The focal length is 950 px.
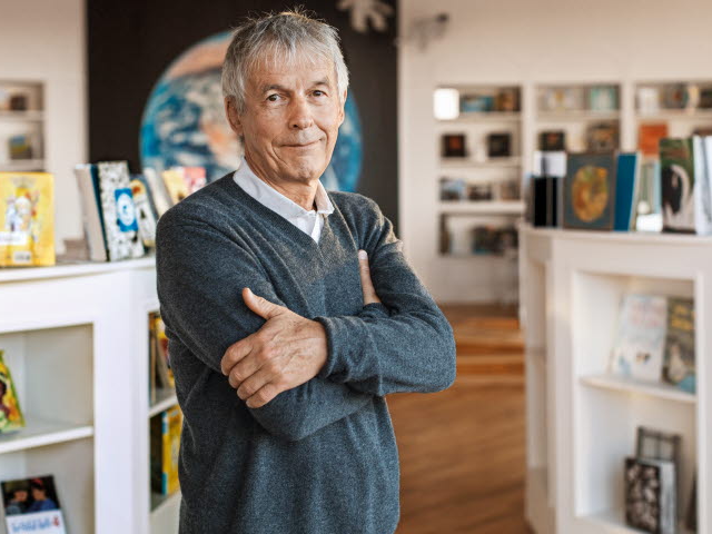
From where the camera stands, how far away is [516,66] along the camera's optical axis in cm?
965

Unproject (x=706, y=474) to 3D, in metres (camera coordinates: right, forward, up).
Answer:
(1.11, 3.00, -0.66)

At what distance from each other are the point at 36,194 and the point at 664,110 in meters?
8.18

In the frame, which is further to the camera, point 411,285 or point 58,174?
point 58,174

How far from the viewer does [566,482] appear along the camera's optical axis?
11.4ft

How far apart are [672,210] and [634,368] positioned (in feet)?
2.04

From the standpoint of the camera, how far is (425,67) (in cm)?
967

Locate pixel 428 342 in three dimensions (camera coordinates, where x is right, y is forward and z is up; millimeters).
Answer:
(122, 1590, -125)

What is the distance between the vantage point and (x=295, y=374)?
4.67 ft

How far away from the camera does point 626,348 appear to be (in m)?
3.42

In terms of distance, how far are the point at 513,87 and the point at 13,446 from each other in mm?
8068

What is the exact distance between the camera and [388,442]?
1.65 metres

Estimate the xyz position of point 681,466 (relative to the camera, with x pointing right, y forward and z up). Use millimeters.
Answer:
(1161, 3376, -712)

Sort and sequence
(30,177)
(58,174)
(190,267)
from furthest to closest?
(58,174), (30,177), (190,267)

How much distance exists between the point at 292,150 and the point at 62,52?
7.59 m

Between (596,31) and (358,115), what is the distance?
2.56 metres

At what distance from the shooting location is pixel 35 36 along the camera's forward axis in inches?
331

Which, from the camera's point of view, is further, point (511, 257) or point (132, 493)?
point (511, 257)

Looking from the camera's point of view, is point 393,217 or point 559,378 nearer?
point 559,378

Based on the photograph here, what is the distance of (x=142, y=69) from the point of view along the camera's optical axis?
865cm

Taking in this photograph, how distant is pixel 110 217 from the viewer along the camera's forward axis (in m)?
2.72

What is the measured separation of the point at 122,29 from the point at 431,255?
12.2 feet

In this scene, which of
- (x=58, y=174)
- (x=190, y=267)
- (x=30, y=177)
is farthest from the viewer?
(x=58, y=174)
